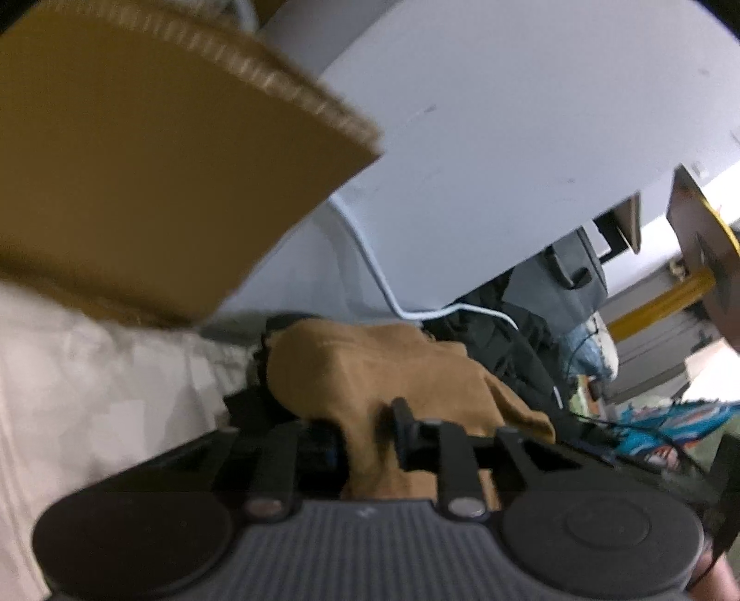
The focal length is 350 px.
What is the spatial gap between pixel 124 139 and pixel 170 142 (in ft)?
0.055

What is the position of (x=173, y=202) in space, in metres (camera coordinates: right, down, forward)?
(-0.070, -0.045, 0.106)

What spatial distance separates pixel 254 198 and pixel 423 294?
19.6 cm

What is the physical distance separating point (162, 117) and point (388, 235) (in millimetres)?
153

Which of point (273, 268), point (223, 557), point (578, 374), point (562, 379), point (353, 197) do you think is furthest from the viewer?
point (578, 374)

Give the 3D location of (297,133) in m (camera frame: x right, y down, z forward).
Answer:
(-0.019, -0.054, 0.085)

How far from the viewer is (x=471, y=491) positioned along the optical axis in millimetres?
64

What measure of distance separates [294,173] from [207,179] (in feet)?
0.096

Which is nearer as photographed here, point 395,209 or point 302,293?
point 395,209

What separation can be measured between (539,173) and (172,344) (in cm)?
25.7

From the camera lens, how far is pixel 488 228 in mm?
220

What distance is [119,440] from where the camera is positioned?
5.94 inches

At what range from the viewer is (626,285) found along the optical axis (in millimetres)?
1768

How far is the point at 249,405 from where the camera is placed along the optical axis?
0.172 meters

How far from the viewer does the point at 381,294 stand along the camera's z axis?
10.35 inches

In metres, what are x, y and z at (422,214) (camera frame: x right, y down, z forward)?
(0.035, -0.066, 0.196)

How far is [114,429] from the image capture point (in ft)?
0.497

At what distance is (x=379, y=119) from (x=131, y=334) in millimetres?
188

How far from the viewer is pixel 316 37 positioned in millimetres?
121

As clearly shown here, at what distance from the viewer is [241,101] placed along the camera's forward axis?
0.234 feet

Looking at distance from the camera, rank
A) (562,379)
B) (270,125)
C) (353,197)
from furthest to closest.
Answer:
1. (562,379)
2. (353,197)
3. (270,125)

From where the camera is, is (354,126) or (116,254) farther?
(116,254)

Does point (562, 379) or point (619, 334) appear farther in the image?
point (619, 334)
